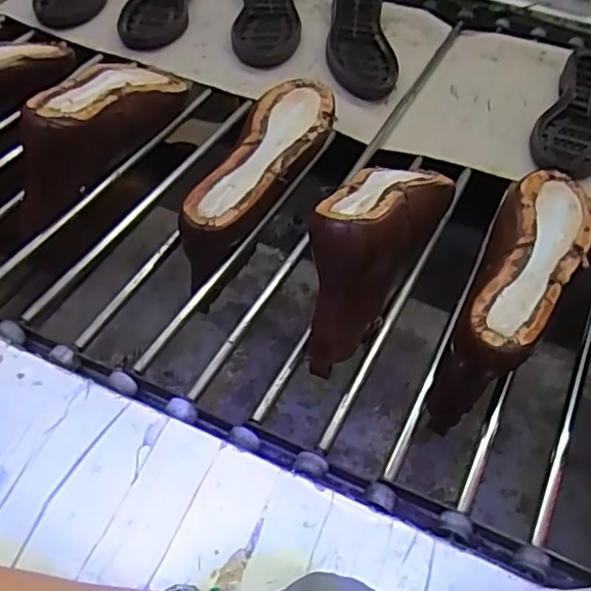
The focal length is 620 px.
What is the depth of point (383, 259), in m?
0.533
